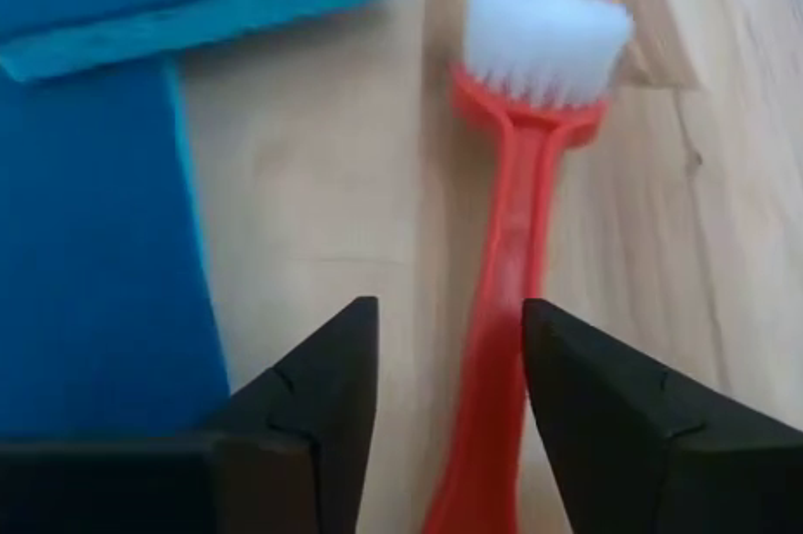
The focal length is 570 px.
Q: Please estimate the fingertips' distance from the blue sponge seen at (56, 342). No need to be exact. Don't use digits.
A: Eight centimetres.
